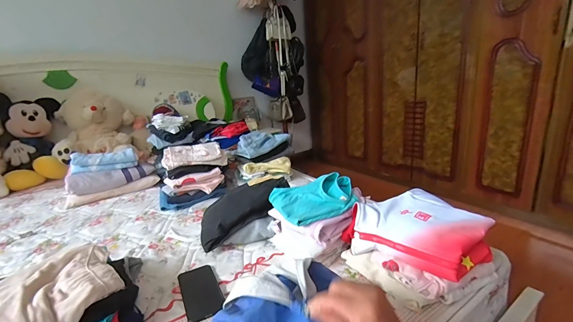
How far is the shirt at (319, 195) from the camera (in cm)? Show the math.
Edges: (273, 207), (352, 185)
Actual size ≈ 21.1 cm
Apparent size = √((352 − 273)² + (207 − 185)²) = 82 px
Focal length ≈ 290 px
Depth = focal length × actual size / apparent size = 290 × 21.1 / 82 = 74.6 cm
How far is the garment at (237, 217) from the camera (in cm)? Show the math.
Edges: (200, 238), (288, 183)
Actual size ≈ 31.5 cm
Apparent size = √((288 − 200)² + (238 − 183)²) = 104 px
Depth = focal length × actual size / apparent size = 290 × 31.5 / 104 = 87.8 cm
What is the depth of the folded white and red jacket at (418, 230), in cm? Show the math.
Edges: (351, 214), (491, 252)
Actual size ≈ 33.2 cm
Apparent size = √((491 − 351)² + (252 − 214)²) = 145 px
Depth = focal length × actual size / apparent size = 290 × 33.2 / 145 = 66.4 cm
